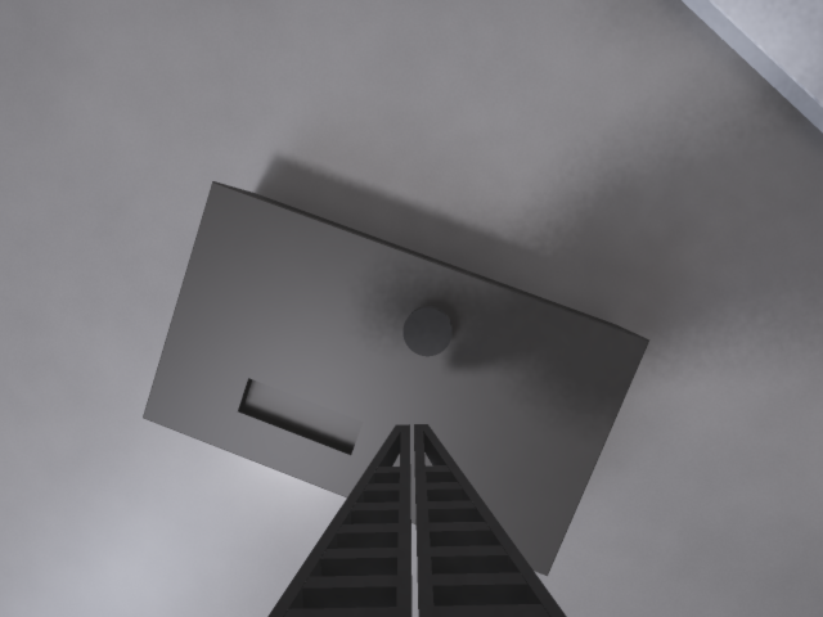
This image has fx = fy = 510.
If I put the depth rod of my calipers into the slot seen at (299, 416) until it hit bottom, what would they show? 0.2 inches
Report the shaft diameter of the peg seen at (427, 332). 0.6 inches
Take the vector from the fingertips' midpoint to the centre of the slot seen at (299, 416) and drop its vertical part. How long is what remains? 1.6 inches
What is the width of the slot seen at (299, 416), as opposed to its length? 0.5 inches
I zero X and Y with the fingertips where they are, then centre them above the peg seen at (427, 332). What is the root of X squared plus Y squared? 0.9 inches
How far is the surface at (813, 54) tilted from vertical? 90 degrees
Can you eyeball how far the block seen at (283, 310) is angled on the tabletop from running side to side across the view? 20 degrees
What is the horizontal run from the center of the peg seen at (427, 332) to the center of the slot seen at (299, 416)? 2.0 inches
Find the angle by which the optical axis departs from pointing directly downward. 8 degrees
